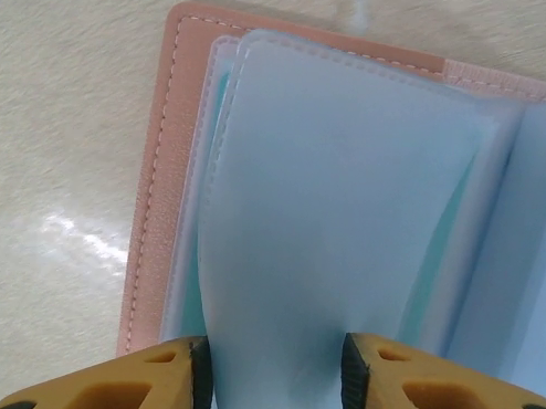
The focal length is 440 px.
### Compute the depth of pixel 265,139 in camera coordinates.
~90 millimeters

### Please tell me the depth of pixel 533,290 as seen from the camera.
~95 millimeters

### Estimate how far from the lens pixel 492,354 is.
~99 millimeters

